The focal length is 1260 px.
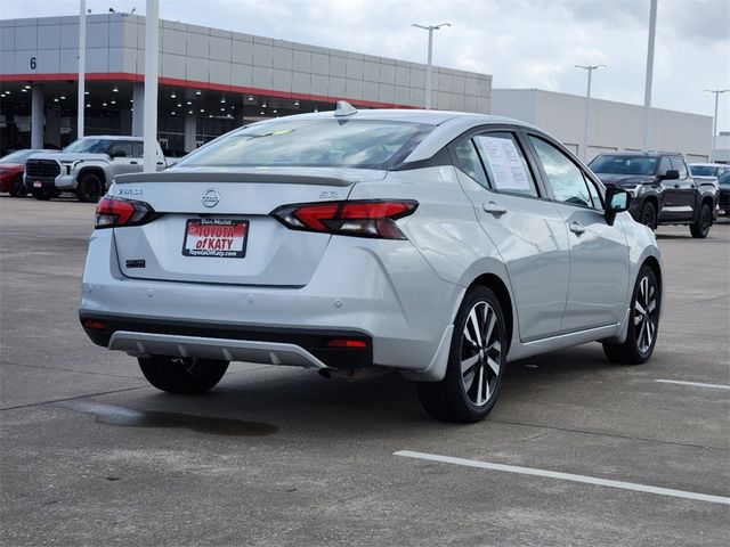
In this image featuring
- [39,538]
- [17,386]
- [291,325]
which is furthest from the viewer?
[17,386]

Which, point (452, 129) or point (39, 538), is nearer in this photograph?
point (39, 538)

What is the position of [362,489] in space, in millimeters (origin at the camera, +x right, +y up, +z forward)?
(-12, -901, 5270)

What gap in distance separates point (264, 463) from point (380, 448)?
2.19 ft

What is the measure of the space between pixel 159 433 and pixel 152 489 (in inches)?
45.3

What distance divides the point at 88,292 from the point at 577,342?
3116 mm

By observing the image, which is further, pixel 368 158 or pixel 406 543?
pixel 368 158

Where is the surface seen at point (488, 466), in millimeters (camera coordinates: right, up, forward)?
(562, -878, 5742)

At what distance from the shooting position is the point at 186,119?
74.1 m

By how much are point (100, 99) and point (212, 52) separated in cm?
1081

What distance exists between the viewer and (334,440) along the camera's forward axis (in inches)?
247

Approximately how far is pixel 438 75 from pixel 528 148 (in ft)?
223

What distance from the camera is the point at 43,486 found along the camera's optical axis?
5.22m

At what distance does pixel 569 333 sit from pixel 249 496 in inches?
127

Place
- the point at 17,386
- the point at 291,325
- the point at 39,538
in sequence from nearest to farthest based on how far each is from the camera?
the point at 39,538
the point at 291,325
the point at 17,386

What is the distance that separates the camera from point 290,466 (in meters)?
5.66

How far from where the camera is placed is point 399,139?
6789 millimetres

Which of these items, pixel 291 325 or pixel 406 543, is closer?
pixel 406 543

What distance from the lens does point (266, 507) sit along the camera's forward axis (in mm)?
4941

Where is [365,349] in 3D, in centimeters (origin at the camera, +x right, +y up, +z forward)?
(0, -36, 597)

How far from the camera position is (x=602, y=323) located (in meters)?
8.28

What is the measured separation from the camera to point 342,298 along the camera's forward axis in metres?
5.92

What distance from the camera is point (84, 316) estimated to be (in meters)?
6.59
